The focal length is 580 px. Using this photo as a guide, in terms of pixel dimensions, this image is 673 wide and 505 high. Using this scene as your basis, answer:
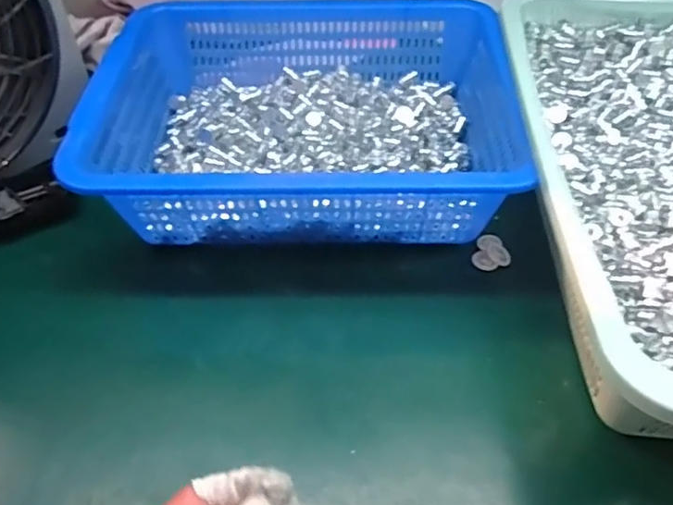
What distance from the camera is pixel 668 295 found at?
1.114ft

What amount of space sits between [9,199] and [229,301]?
0.23m

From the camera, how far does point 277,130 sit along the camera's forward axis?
54.3cm

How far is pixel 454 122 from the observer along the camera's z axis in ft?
1.77

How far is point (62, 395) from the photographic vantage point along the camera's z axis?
412mm

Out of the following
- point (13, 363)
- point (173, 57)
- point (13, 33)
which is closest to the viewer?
point (13, 363)

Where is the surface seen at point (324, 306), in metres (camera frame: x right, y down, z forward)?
(-0.009, 0.040, 0.443)

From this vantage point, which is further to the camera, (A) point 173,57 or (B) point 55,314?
(A) point 173,57

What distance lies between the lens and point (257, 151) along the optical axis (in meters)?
0.53

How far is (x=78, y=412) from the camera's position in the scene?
41.0 centimetres

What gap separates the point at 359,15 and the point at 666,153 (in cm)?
29.8

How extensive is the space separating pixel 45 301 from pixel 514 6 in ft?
1.54

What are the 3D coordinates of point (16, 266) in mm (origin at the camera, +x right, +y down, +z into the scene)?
(-263, 11, 485)

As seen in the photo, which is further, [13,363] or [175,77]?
[175,77]

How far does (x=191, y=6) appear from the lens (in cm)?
55.7

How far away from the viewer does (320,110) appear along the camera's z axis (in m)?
0.56

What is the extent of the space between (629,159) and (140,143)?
1.314 feet

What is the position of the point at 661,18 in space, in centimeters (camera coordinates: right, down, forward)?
(31.3, -22.6, 53.8)

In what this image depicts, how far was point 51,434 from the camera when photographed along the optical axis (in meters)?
0.40

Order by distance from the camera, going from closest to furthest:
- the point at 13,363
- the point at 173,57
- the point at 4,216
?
1. the point at 13,363
2. the point at 4,216
3. the point at 173,57

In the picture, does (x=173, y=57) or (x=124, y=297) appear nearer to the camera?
(x=124, y=297)

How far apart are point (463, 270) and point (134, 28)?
36.4cm

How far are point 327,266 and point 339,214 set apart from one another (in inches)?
3.40
